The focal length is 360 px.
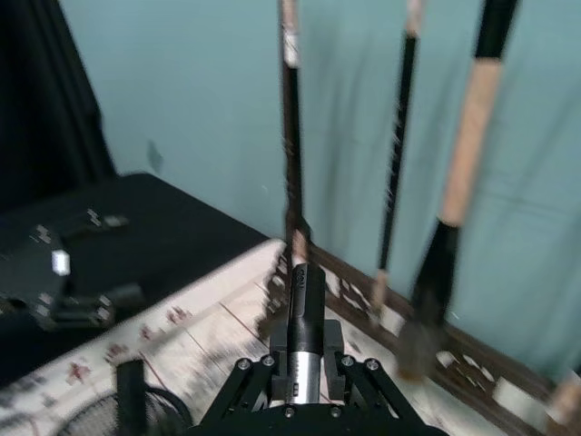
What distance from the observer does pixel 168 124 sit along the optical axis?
0.596m

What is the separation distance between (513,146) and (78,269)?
1.613ft

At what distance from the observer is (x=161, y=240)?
0.490m

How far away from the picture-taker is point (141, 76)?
0.594m

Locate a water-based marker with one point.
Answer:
(305, 305)

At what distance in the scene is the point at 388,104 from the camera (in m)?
0.324

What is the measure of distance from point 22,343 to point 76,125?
1.976 feet

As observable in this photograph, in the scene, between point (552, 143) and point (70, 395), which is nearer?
point (552, 143)

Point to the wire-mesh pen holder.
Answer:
(91,421)

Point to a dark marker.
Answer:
[132, 399]

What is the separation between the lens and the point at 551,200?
266mm

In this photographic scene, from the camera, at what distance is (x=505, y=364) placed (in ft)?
0.698

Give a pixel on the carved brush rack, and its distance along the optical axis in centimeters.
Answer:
(472,360), 23.5 centimeters

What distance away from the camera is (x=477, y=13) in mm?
248

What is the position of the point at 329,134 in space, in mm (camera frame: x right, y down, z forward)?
(44, -89, 382)

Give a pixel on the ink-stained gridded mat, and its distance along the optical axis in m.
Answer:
(209, 309), 0.383 m

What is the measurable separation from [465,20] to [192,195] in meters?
0.492

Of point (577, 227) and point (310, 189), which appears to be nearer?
point (577, 227)

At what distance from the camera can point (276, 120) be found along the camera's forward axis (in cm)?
42.7

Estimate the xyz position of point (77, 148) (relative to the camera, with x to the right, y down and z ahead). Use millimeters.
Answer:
(-485, -160, 815)

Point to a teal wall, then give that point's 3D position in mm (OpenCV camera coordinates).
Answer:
(181, 91), at (-161, -190, 533)

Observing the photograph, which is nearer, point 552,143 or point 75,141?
point 552,143

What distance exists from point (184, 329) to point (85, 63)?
2.068 ft
